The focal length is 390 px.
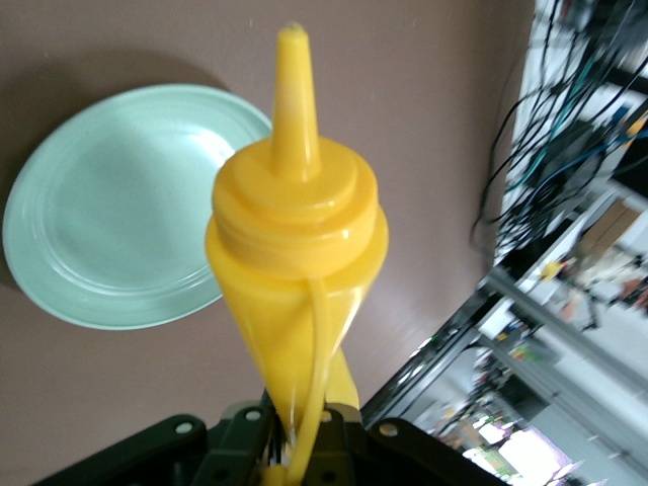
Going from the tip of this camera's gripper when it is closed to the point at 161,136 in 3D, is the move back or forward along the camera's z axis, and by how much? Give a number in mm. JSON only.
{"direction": "forward", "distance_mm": 90}

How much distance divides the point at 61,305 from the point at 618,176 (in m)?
0.958

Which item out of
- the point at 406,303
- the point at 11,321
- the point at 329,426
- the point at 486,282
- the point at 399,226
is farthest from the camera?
the point at 486,282

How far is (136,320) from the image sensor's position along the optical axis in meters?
0.311

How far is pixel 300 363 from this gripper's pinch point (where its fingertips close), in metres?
0.059

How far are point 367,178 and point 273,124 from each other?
2.8 centimetres

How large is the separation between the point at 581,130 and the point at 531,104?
266 millimetres

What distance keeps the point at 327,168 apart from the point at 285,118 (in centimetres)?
1.7

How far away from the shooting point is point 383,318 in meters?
0.749

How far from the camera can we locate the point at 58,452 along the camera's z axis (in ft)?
1.249

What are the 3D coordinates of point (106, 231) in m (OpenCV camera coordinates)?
(-0.151, -0.009, 0.268)

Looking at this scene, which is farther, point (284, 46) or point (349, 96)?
point (349, 96)

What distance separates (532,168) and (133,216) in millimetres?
724

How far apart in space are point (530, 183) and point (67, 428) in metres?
0.849

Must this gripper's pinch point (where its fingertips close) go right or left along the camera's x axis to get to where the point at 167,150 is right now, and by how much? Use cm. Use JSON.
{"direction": "left", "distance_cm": 9.6}

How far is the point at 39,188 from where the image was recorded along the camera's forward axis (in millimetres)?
218

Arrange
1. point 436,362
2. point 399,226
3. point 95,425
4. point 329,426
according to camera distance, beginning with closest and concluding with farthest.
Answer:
1. point 329,426
2. point 95,425
3. point 399,226
4. point 436,362

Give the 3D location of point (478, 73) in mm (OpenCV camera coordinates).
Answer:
(181, -204, 463)

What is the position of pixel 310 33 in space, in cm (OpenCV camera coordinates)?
(-1.2, -15.6, 28.8)

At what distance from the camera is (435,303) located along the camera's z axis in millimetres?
916

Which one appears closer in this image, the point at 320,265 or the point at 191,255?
the point at 320,265

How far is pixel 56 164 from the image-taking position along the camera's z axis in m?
0.216

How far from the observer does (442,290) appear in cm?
89.7

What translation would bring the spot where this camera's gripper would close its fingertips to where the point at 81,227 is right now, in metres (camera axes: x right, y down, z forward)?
(-0.149, -0.071, 0.090)

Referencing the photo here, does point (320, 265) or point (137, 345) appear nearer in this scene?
point (320, 265)

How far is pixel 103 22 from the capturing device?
20.3cm

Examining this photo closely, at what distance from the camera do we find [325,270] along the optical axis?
102mm
